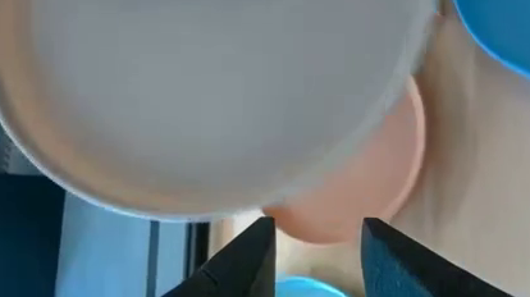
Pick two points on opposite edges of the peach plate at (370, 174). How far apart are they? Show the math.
True span: about 14.6 cm
Opposite edges: (298, 238), (425, 127)
Span in pixels = sqrt((425 - 298)^2 + (238 - 127)^2) = 169 px
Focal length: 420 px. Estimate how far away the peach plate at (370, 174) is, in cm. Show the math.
Distance from the camera = focal length * true span / span in pixels = 420 * 14.6 / 169 = 36.3 cm
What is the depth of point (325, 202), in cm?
37.6
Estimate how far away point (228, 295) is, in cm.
6.5
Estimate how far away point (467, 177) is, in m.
0.30
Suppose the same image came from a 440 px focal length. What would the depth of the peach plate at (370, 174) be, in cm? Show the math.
Distance from the camera = focal length * true span / span in pixels = 440 * 14.6 / 169 = 38.0 cm
